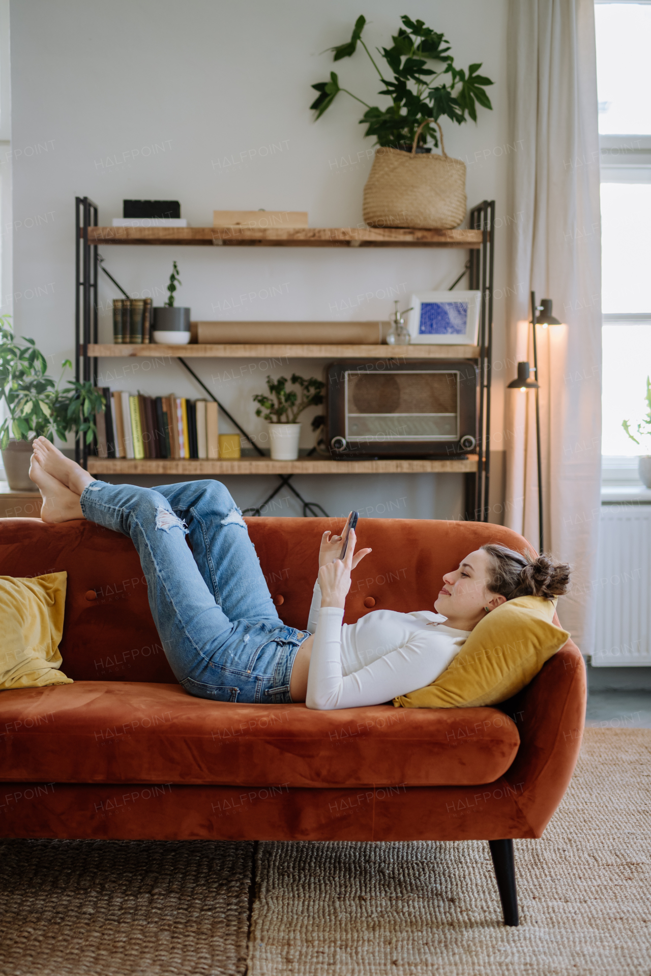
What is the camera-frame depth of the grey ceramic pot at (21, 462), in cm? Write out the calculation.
Edge pixels: (14, 438), (20, 491)
Actual span across the line of sight: about 20.0 cm
Apparent span = sqrt((20 - 14)^2 + (491 - 438)^2) = 53 px
Focal length: about 710 px
Distance = focal length * actual span / apparent span = 710 * 20.0 / 53 = 267.9 cm
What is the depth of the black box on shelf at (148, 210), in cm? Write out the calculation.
Edge pixels: (123, 208), (180, 209)
Actual span across the line of sight: about 22.3 cm
Apparent span = sqrt((180 - 123)^2 + (209 - 208)^2) = 57 px
Distance = focal length * actual span / apparent span = 710 * 22.3 / 57 = 277.8 cm
